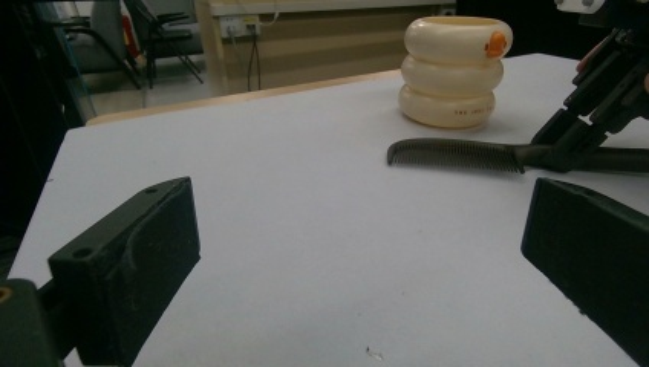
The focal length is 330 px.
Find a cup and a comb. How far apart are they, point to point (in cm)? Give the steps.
Cup: pixel (458, 46), depth ≈ 30.2 cm
Comb: pixel (430, 152), depth ≈ 29.9 cm
Offset across the image ≈ 10.1 cm
Depth offset = 30.2 − 29.9 = 0.3 cm
Total distance = √(offset across the image² + depth offset²) = √(10.1² + 0.3²) = 10.1 cm
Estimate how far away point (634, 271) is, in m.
0.07
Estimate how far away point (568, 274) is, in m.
0.08
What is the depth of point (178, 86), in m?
3.03
